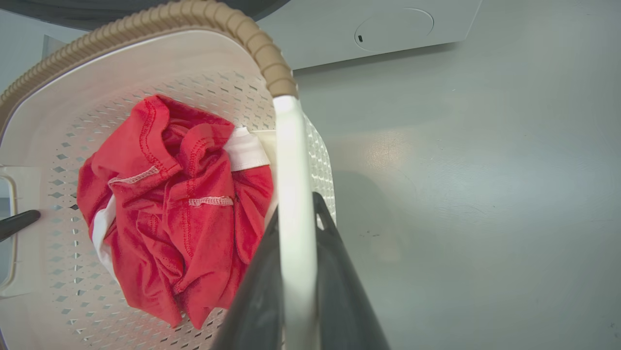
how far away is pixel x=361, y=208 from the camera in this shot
The estimated depth of pixel x=361, y=208 from the camera is 30.3 centimeters.
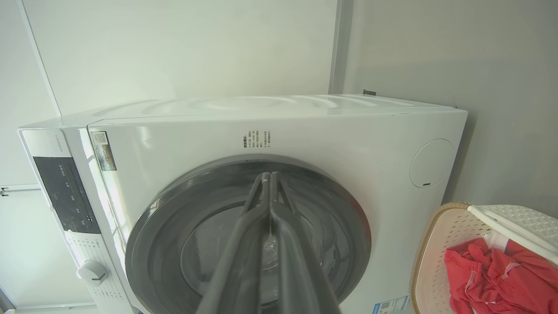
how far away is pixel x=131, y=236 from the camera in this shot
The estimated depth of pixel x=131, y=236 from the camera is 39.0 centimeters.
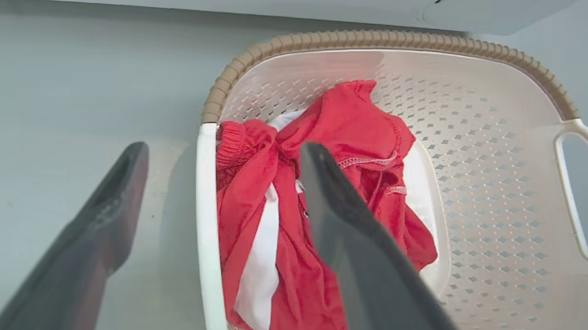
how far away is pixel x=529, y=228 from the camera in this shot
The estimated depth of pixel x=529, y=228 from the camera is 34.0 centimeters.
